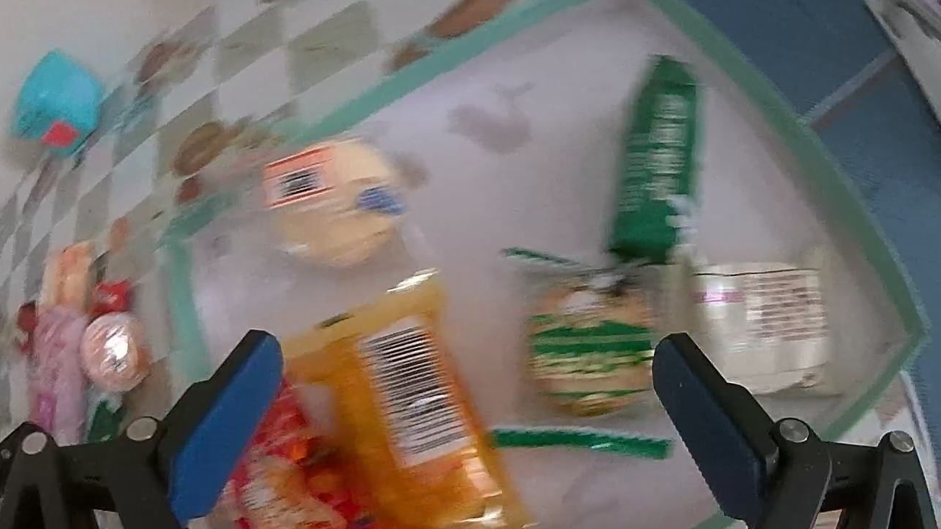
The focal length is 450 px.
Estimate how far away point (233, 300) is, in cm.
21.2
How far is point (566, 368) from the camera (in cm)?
14.1
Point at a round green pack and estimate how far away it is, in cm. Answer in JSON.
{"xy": [587, 345], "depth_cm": 14.3}
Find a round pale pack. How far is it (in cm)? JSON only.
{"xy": [332, 206], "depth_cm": 16.4}
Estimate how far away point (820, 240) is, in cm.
14.9
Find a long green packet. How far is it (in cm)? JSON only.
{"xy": [660, 156], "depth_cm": 14.1}
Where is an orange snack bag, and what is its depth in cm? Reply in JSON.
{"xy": [412, 425], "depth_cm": 12.7}
